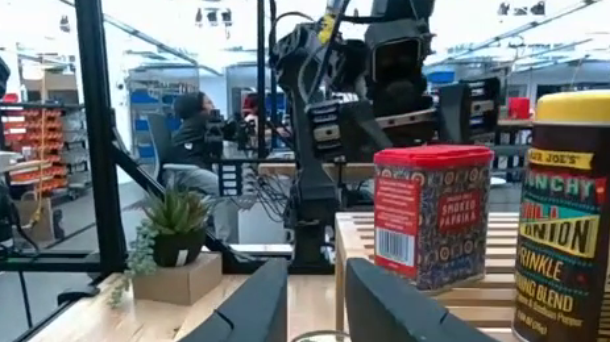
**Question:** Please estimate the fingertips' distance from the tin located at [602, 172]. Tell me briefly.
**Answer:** 4.8 inches from the fingertips.

